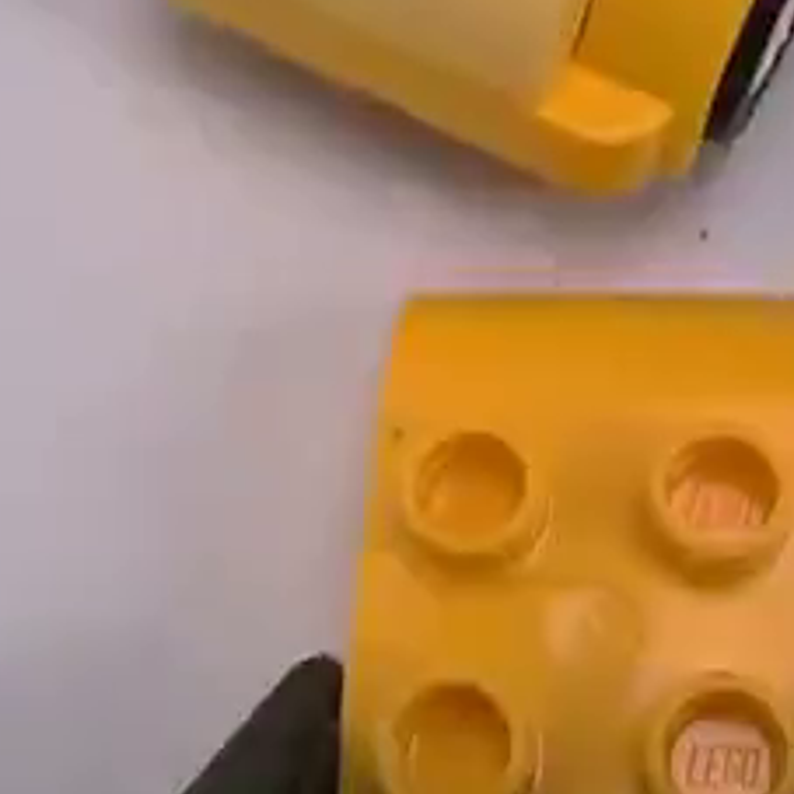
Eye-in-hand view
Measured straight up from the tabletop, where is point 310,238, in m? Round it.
0.00
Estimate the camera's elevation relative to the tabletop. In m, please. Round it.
0.11
